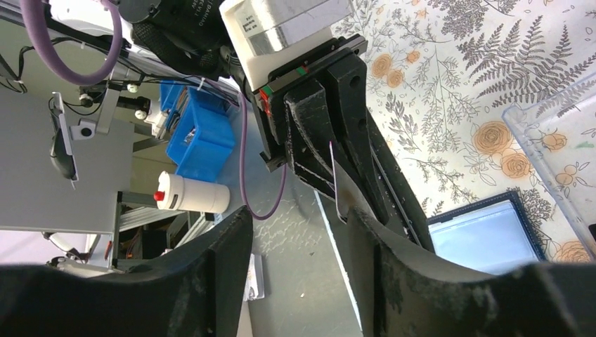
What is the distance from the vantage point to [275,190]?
0.646 metres

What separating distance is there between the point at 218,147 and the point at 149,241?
2.295 m

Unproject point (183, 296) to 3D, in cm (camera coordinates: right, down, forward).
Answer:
(-2.3, 2.5, 6.0)

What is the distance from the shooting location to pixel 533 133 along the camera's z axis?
0.315 meters

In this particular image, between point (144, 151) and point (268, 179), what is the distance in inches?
90.05

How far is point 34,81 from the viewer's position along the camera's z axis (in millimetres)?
767

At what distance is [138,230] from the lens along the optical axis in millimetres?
2731

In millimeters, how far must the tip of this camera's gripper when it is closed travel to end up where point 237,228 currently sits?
46

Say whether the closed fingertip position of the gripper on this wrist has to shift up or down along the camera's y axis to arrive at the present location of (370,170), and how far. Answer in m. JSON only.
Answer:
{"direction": "up", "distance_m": 0.019}

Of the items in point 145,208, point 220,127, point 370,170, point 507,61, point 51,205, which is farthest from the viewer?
point 145,208

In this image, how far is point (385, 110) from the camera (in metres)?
0.468

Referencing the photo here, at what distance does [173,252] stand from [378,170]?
15.93 inches

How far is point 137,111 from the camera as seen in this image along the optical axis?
51.79 inches

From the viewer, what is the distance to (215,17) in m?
0.191

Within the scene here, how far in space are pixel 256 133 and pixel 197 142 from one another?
0.145 m

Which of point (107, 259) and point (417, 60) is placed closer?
point (417, 60)

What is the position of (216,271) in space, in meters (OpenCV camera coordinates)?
(-0.023, 0.026, 0.081)

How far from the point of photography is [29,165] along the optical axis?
76.51 inches

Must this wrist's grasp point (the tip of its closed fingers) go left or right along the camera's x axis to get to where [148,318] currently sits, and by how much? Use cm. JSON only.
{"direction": "left", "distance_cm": 2.6}

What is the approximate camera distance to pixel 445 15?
0.420m

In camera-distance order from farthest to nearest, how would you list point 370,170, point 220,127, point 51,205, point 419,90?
point 51,205, point 220,127, point 419,90, point 370,170

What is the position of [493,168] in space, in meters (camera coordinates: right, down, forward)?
(0.217, -0.004, 0.339)

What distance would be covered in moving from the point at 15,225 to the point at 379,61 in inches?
87.90

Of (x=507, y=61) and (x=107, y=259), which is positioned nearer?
(x=507, y=61)

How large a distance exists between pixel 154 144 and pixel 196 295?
9.565 feet

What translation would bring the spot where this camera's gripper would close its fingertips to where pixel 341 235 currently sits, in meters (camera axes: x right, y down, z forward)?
(0.065, 0.083, 0.334)
